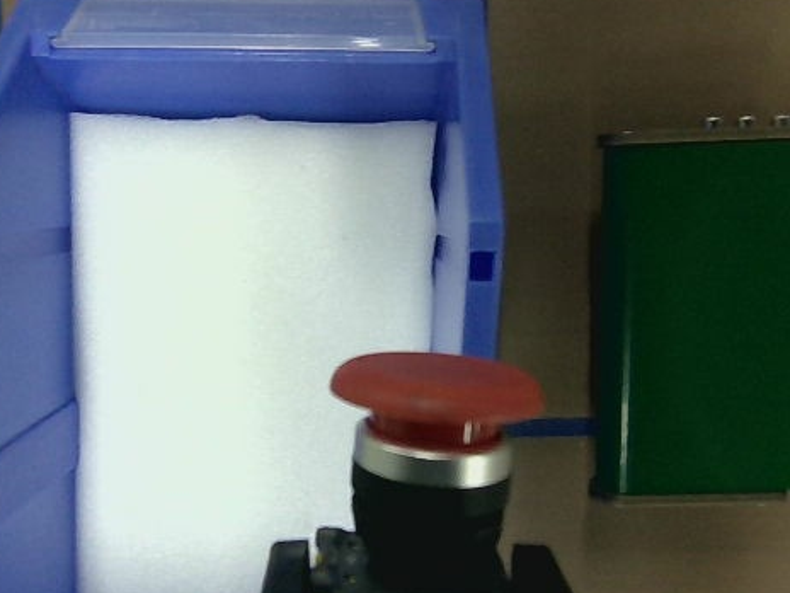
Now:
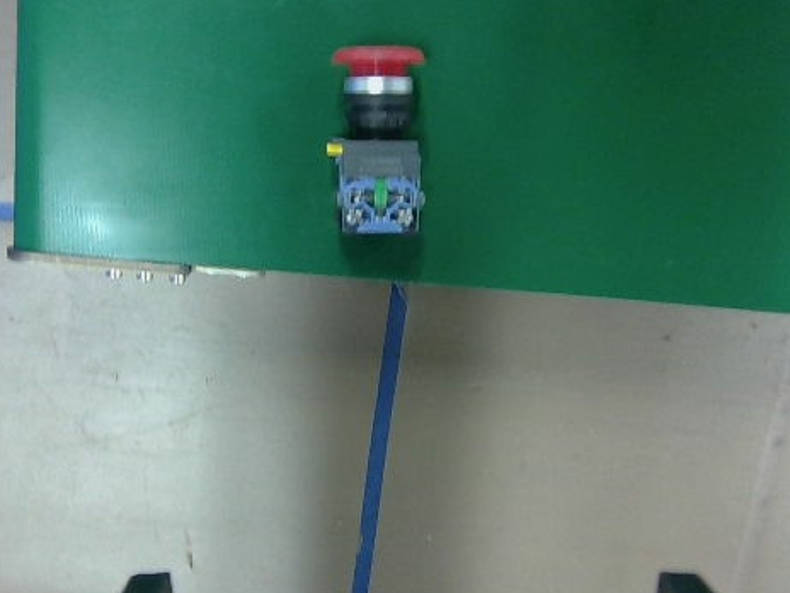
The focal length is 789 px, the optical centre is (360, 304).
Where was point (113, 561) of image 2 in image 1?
out of view
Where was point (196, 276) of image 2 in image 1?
hidden
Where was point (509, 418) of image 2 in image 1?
out of view
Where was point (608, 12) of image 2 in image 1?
out of view
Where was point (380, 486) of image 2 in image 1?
out of view
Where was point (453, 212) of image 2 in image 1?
out of view
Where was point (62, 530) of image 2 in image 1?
out of view
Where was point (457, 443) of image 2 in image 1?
out of view
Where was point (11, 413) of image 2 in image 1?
out of view
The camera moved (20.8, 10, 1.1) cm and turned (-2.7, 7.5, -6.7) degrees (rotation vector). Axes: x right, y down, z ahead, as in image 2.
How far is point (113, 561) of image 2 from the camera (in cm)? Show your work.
In image 1: out of view, so can't triangulate
Depth by eye ≈ 45.8 cm
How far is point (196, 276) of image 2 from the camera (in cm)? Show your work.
In image 1: hidden, so can't triangulate
Depth by eye ≈ 43.0 cm
